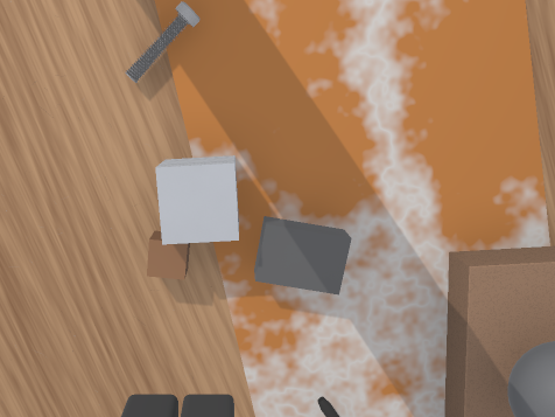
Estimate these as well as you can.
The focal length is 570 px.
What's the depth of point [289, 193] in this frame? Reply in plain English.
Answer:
About 0.387 metres from the camera.
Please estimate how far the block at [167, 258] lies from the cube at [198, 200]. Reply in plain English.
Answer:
approx 0.054 metres
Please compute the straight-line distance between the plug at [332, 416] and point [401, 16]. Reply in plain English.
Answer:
0.278 metres
